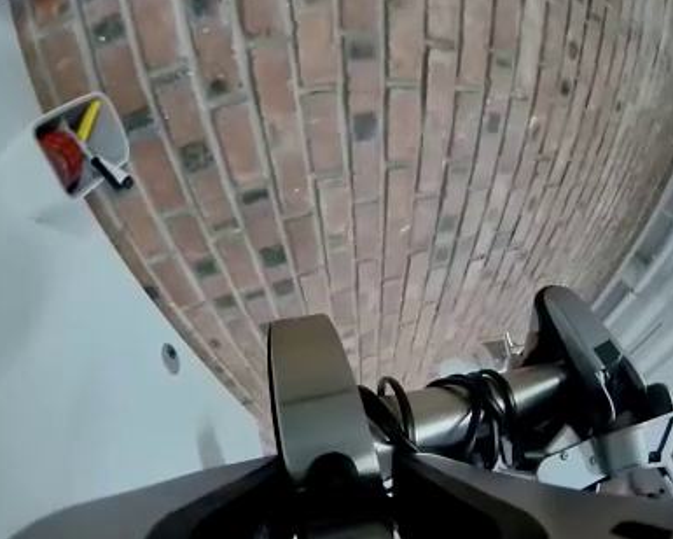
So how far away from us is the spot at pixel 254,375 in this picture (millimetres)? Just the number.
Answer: 650
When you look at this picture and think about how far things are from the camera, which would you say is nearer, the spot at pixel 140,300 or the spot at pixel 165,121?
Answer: spot at pixel 165,121
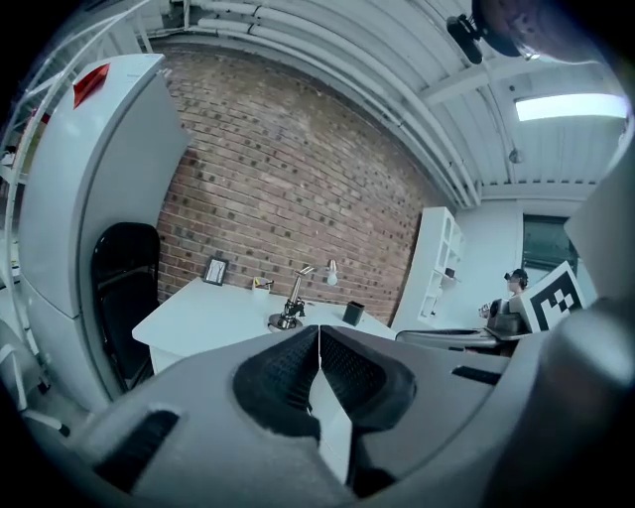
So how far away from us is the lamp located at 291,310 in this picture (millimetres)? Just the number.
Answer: 559
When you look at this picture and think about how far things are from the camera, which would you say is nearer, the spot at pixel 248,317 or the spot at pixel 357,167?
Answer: spot at pixel 248,317
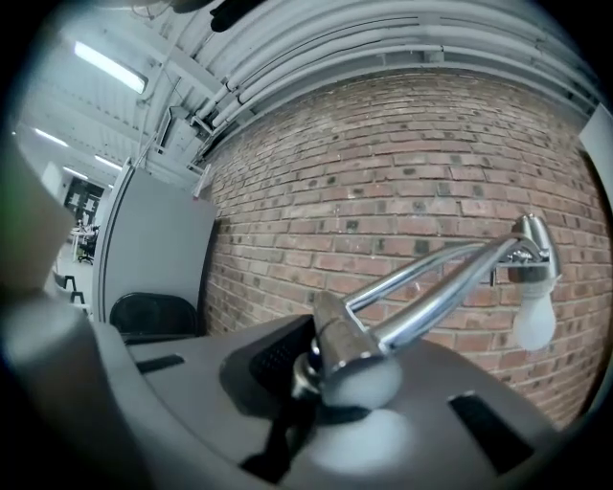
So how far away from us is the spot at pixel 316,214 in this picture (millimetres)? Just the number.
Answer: 497
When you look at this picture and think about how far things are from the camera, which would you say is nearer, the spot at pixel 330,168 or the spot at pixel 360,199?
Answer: spot at pixel 360,199
